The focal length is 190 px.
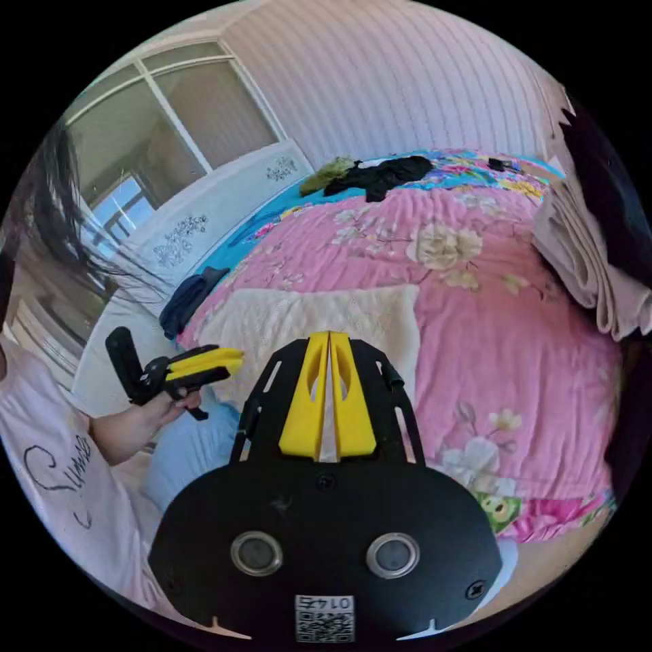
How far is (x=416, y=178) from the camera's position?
74.2cm

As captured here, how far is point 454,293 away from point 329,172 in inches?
59.15

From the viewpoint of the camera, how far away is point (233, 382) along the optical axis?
43.4cm

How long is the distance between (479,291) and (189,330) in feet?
3.295

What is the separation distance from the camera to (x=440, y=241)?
1.382ft

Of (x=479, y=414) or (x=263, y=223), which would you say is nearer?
(x=479, y=414)

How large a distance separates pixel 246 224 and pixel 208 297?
90.4 centimetres

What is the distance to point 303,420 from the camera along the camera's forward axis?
6.7 centimetres

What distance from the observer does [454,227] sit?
1.405 feet

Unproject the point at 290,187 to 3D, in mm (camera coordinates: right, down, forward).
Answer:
(-397, -1533, 1644)

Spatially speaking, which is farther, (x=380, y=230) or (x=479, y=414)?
(x=380, y=230)

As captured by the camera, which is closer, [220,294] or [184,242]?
[220,294]

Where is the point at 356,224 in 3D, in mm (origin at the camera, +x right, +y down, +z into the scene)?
(104, -393, 623)

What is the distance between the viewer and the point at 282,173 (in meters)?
1.552

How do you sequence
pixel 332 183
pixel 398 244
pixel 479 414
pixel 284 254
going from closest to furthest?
pixel 479 414
pixel 398 244
pixel 284 254
pixel 332 183

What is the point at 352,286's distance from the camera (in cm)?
44.3

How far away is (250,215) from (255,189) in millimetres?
292

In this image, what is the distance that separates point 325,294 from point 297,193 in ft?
4.893

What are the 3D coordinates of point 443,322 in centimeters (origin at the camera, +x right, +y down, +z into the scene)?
(20.1, -1.8, 29.8)

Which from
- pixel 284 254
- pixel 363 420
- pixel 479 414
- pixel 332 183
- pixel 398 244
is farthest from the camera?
pixel 332 183

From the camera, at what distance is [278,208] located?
132.0cm

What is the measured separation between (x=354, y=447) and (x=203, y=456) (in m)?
0.511

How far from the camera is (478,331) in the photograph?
0.259m
